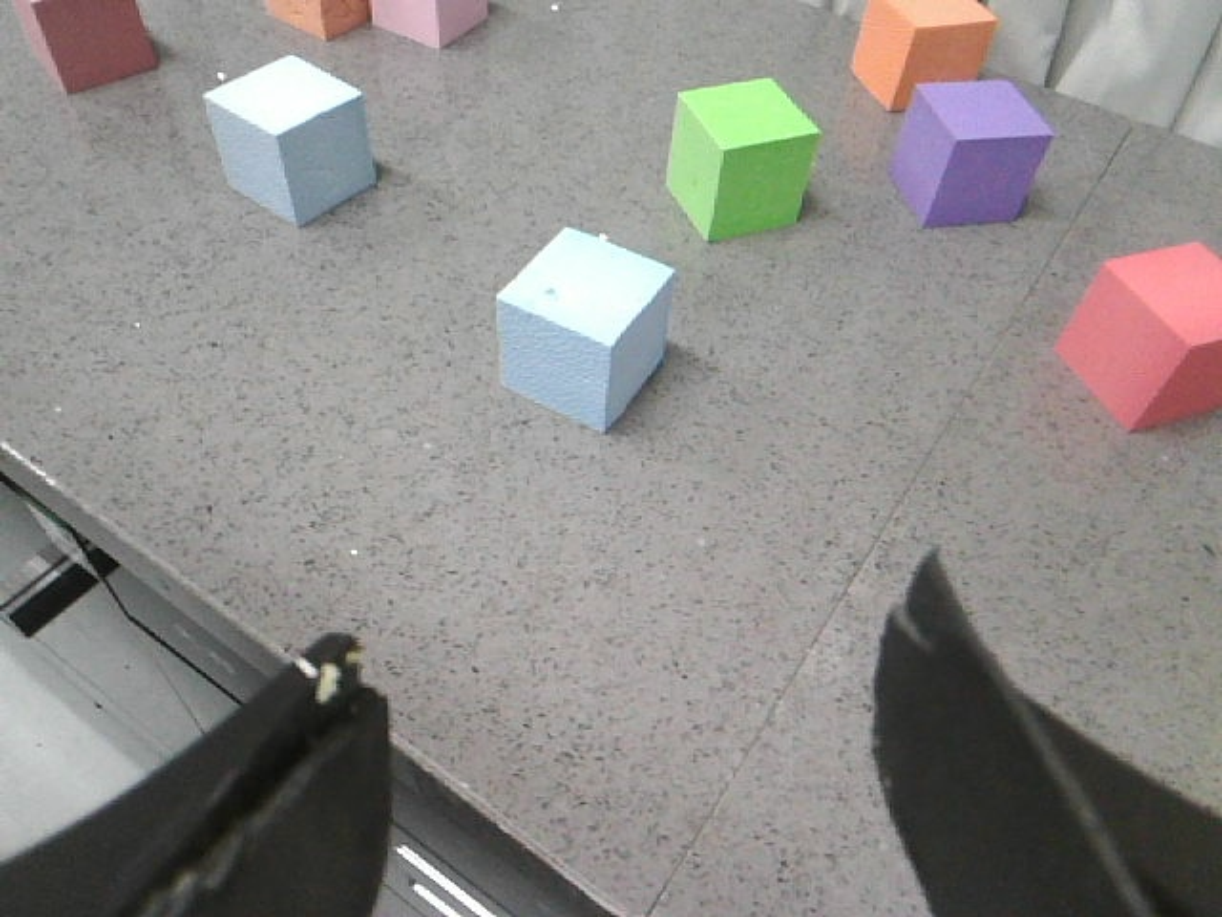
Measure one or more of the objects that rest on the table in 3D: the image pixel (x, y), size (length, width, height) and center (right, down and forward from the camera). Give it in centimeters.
1. light blue cube: [583, 323]; [6.4, 6.1, 6.1]; [-1.1, -5.7, 44.4] cm

